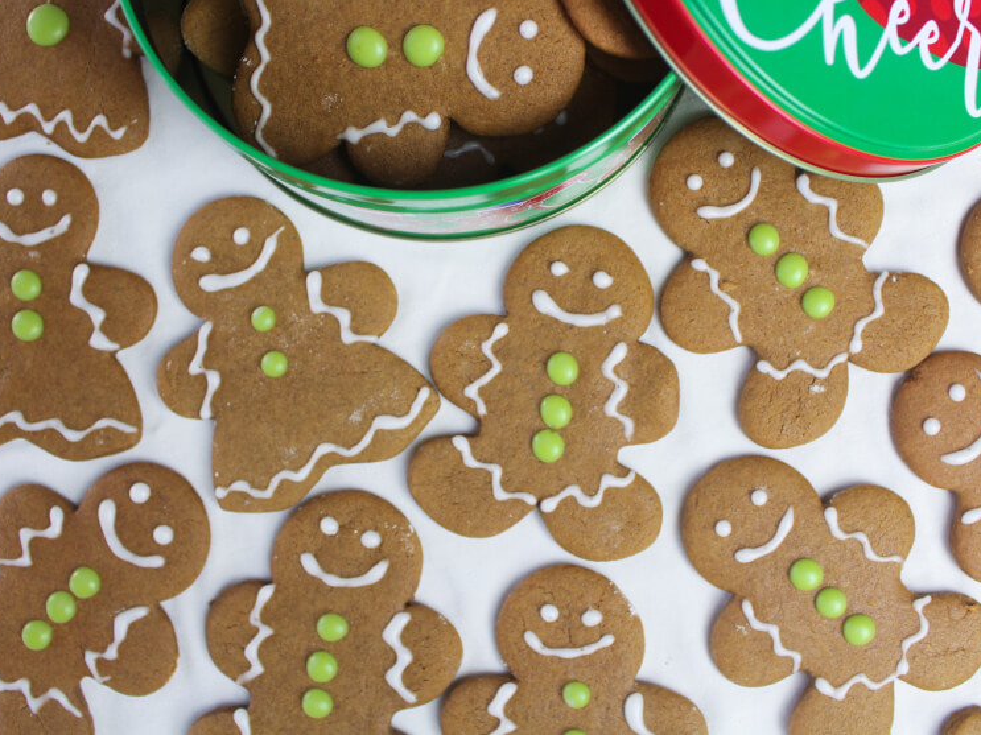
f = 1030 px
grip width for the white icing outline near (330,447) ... 0.4 cm
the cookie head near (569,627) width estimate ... 4.1 cm
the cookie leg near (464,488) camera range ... 29.0 cm
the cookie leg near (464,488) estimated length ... 3.5 cm
